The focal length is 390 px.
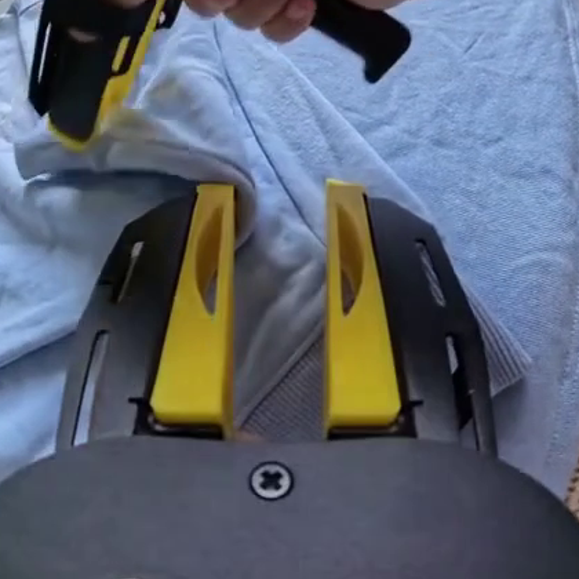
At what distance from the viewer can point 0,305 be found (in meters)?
0.34

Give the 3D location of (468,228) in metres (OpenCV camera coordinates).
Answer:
(0.129, -0.039, 0.261)

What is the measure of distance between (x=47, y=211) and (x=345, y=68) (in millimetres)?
335

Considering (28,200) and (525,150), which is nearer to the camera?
(525,150)

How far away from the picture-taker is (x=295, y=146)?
30.1 centimetres

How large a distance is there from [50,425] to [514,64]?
524mm

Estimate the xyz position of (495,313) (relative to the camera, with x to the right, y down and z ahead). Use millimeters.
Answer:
(137, 22, 244)

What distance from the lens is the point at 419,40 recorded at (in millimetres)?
295

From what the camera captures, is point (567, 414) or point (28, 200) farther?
point (28, 200)

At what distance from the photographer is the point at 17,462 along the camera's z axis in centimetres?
30.1

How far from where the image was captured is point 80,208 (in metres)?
0.34

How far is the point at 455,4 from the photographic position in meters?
0.29

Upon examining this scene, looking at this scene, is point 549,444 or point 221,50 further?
point 221,50

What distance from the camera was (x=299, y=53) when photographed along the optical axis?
0.31 meters

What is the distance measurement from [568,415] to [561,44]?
12.68 inches

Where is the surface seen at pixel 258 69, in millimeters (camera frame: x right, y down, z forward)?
(-29, -202, 319)

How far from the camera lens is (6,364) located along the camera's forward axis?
0.33m

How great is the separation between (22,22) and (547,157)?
33.07 inches

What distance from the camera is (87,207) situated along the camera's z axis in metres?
0.34

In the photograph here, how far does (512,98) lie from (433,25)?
109mm

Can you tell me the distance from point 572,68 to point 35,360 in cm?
57.0
